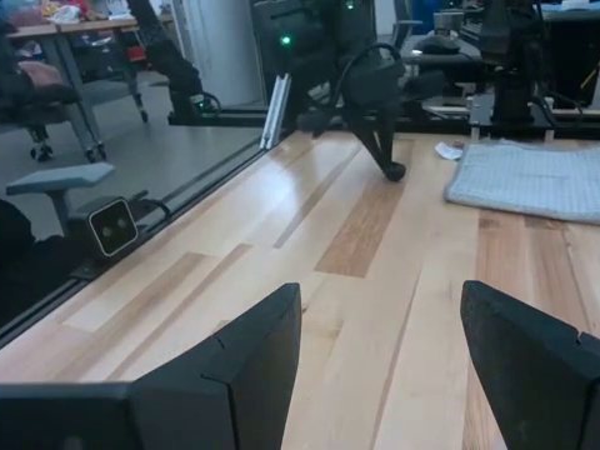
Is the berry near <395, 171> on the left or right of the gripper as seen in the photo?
Hmm, right.
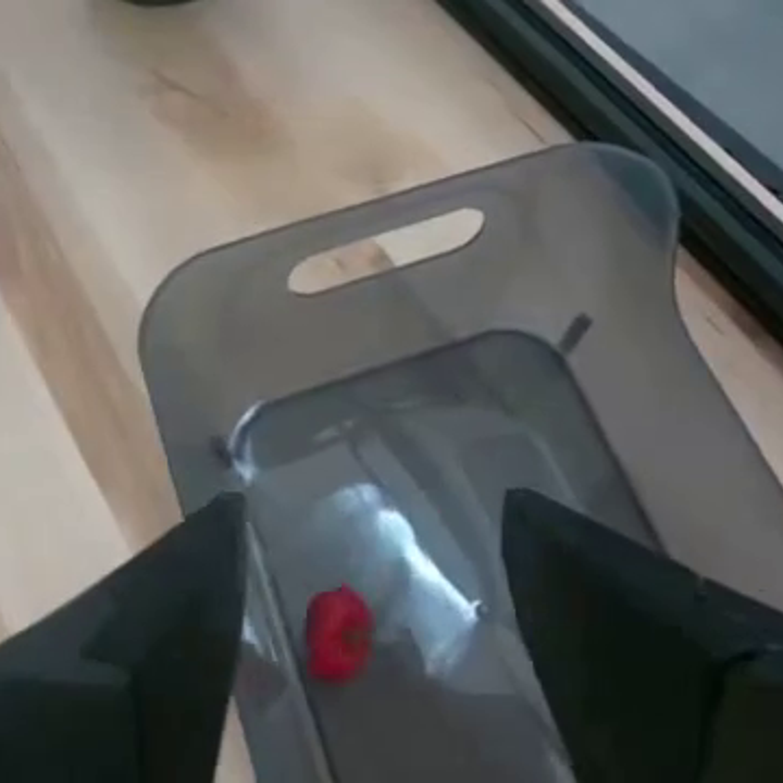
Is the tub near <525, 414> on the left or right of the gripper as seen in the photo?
Hmm, right.
